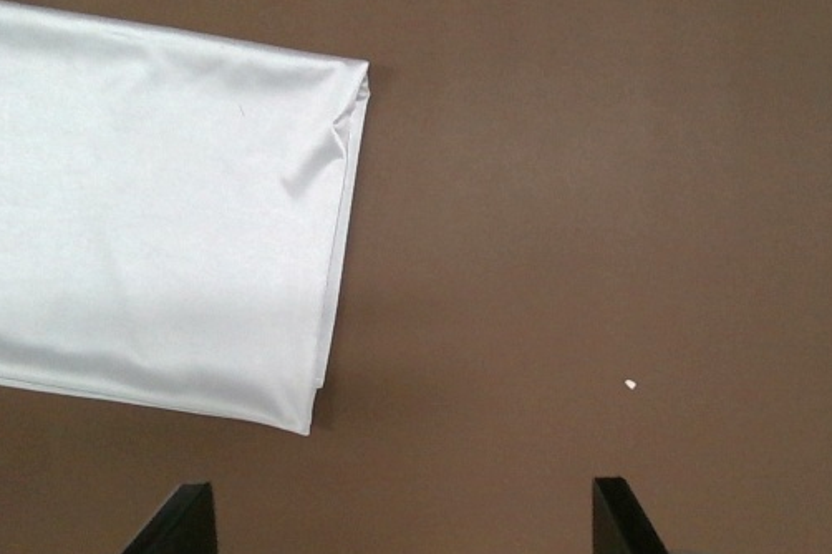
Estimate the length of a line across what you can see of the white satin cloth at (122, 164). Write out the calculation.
Actual size ≈ 34.7 cm
Opposite edges: (86, 396), (144, 25)
Size in pixels = √((144 − 86)² + (396 − 25)²) = 376 px
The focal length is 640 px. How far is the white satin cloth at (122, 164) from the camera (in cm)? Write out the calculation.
Distance = focal length × actual size / size in pixels = 640 × 34.7 / 376 = 59.1 cm
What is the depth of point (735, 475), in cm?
61.5
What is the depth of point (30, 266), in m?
0.59
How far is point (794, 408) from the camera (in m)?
0.61
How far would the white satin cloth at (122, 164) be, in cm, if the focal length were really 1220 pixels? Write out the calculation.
Distance = focal length × actual size / size in pixels = 1220 × 34.7 / 376 = 112.6 cm
